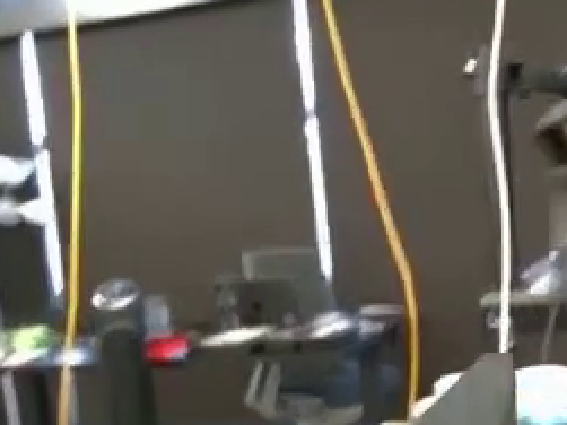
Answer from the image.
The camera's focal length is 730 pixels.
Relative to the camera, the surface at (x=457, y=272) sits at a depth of 3.0 m.
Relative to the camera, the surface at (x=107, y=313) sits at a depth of 2.1 m.
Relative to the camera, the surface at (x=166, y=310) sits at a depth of 2.7 m.
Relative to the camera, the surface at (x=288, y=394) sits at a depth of 3.0 m.
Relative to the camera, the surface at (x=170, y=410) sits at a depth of 3.7 m.
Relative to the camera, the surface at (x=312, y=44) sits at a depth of 3.3 m.
